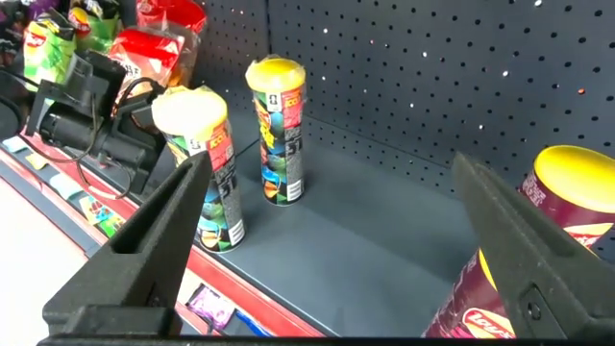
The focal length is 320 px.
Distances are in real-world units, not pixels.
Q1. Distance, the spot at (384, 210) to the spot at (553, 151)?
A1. 0.259 m

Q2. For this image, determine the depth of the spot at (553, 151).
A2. 0.259 m

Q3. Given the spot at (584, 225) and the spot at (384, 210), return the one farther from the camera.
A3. the spot at (384, 210)

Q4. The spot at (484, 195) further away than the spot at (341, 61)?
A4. no

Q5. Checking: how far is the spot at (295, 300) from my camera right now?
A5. 0.384 m

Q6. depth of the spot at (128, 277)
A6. 0.071 m

